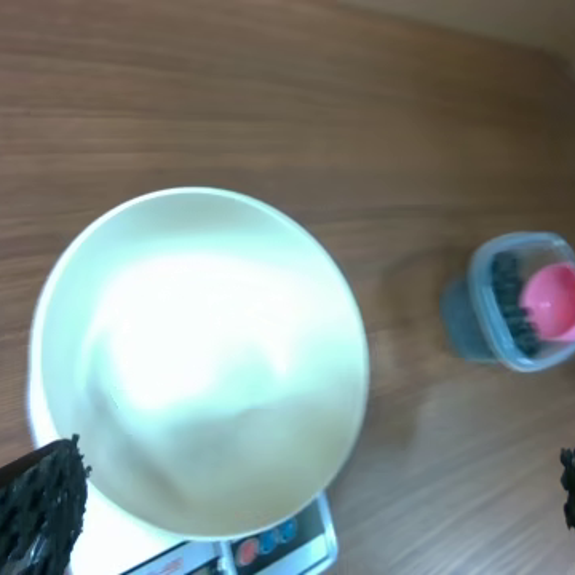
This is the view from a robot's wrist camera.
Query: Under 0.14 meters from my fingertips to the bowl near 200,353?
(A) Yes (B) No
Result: (B)
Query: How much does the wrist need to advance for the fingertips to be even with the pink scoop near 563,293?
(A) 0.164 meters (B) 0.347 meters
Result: (B)
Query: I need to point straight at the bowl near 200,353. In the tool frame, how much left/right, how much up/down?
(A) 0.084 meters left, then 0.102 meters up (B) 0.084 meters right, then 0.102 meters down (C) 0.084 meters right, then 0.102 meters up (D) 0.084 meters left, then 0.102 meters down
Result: (D)
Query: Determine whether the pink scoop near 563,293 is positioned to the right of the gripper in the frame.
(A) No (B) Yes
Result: (B)
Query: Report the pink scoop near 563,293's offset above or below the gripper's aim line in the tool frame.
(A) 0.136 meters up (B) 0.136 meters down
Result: (B)
